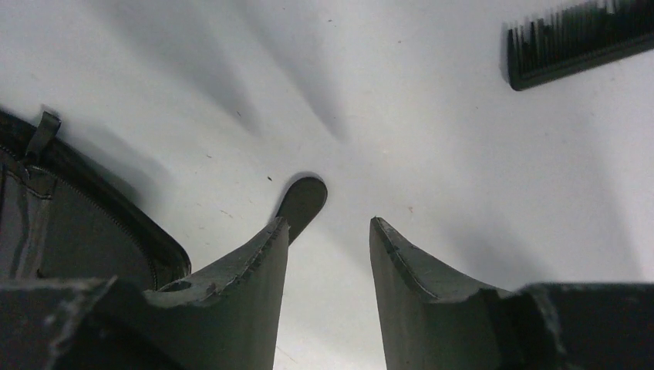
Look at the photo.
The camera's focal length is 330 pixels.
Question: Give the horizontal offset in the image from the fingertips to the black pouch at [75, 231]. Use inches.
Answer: That's 5.7 inches to the left.

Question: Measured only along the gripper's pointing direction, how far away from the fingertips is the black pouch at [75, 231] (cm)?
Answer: The black pouch at [75, 231]: 1.8 centimetres.

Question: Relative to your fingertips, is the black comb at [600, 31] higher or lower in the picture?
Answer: The black comb at [600, 31] is higher in the picture.

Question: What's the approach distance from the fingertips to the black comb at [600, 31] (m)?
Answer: Close to 0.054 metres.

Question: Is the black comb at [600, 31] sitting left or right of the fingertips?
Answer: Right, no doubt.

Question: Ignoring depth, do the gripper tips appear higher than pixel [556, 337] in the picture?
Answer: Yes.

